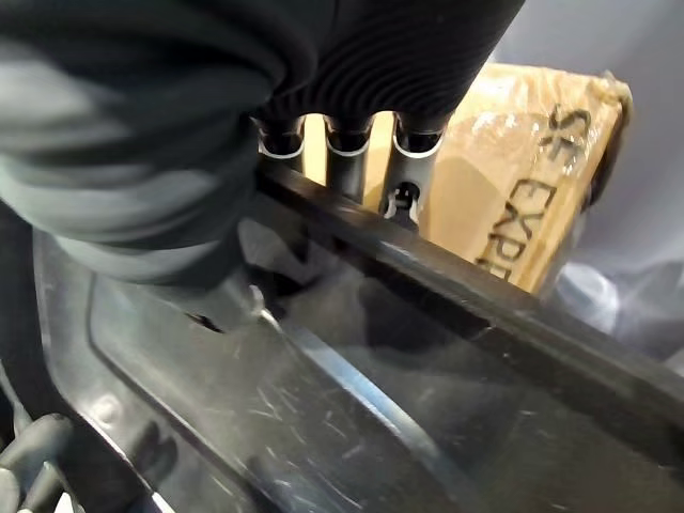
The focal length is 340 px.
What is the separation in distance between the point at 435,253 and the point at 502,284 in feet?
0.061

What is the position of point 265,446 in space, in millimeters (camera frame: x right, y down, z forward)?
(-28, 79, 154)

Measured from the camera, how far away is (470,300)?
0.276 ft

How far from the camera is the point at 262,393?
0.145 meters

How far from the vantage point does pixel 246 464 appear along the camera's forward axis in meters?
0.165

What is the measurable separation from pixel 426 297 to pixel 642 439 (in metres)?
0.071

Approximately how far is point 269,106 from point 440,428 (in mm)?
110

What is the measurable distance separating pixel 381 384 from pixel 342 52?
0.097 metres

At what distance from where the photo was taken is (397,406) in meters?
0.116

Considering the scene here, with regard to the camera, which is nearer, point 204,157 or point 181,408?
point 204,157

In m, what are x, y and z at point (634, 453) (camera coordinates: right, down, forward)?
(0.088, 0.052, 0.094)

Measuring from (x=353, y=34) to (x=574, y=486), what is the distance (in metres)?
0.145

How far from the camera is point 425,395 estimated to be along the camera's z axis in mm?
111

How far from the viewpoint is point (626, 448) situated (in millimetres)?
95

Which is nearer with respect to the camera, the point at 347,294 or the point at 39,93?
the point at 39,93

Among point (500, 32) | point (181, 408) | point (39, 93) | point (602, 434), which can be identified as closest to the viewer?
point (39, 93)

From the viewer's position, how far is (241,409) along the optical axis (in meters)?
0.156

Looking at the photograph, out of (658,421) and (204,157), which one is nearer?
(204,157)

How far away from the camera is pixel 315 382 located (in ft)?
0.417

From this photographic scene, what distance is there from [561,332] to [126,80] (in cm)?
10.4

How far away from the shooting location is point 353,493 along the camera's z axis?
138mm

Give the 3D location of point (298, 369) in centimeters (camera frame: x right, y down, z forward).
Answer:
(-1.1, 3.8, 13.1)

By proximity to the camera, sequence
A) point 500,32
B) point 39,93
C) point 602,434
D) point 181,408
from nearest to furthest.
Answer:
point 39,93 → point 500,32 → point 602,434 → point 181,408
